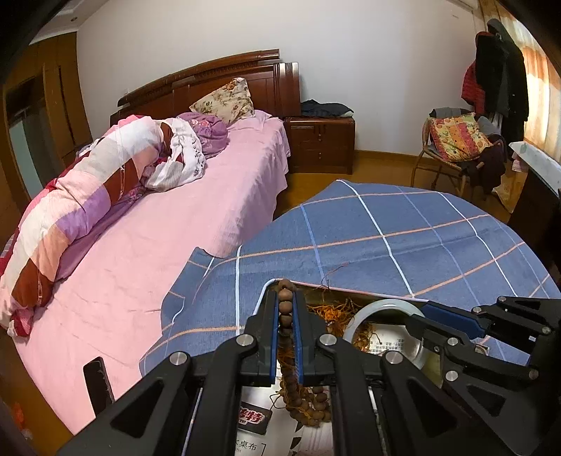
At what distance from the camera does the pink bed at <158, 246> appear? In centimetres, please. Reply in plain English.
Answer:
The depth of the pink bed at <158, 246> is 50.9 centimetres.
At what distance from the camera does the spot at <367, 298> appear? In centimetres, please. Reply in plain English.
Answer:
The depth of the spot at <367, 298> is 15.9 centimetres.
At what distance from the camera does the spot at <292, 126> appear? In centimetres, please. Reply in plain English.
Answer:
The depth of the spot at <292, 126> is 144.3 centimetres.
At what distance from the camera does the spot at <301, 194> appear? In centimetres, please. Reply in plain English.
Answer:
The depth of the spot at <301, 194> is 146.1 centimetres.
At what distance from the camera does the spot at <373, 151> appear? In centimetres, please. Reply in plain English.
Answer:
The depth of the spot at <373, 151> is 187.0 centimetres.
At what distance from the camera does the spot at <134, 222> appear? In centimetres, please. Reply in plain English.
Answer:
The depth of the spot at <134, 222> is 60.5 centimetres.
